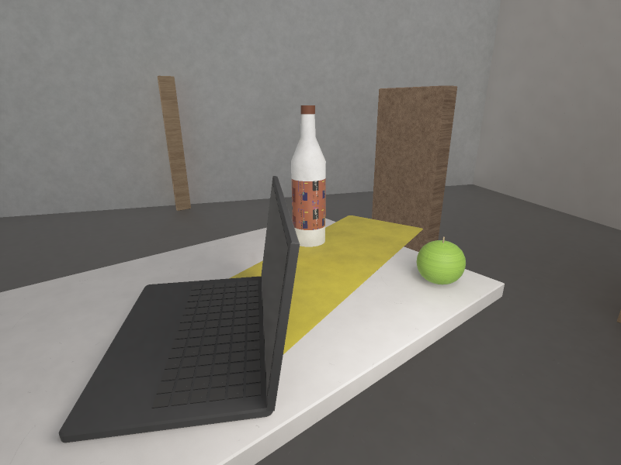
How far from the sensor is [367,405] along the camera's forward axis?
1305 mm

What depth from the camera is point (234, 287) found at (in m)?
0.602

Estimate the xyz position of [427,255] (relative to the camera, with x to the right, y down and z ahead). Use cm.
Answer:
(20.1, 3.9, 60.8)

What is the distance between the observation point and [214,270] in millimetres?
692

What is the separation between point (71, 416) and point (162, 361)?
10.0 centimetres

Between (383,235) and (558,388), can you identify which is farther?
(558,388)

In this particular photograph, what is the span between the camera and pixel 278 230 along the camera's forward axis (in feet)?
1.347

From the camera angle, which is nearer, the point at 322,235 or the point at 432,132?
the point at 322,235

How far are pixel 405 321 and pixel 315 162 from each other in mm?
375

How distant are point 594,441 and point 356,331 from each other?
1.217 meters

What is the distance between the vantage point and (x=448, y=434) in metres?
1.190

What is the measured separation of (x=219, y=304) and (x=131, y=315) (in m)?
0.126

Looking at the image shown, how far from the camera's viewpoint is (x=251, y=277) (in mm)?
634

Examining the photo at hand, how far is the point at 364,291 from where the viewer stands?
609 mm

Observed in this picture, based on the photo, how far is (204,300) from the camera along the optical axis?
0.560 meters

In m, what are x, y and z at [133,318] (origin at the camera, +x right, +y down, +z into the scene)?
(-0.258, 0.125, 0.517)

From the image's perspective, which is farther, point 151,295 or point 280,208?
point 151,295
